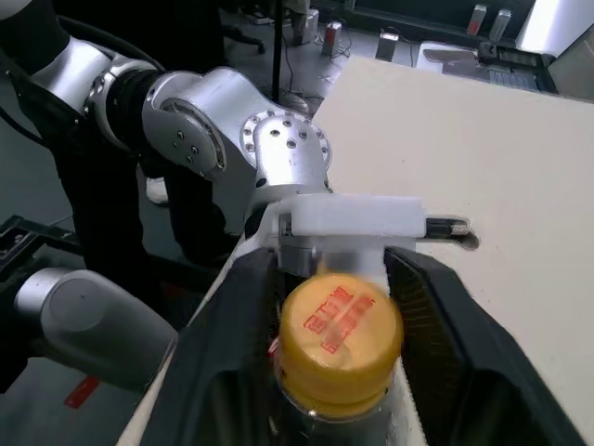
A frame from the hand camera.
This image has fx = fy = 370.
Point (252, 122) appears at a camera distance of 223 millimeters.
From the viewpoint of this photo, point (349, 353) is 73 millimeters away.
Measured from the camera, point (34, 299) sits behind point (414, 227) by 247 millimeters.
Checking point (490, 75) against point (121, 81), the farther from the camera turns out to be point (490, 75).
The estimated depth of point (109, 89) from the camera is 260 millimeters.
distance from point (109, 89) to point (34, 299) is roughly 232 millimeters
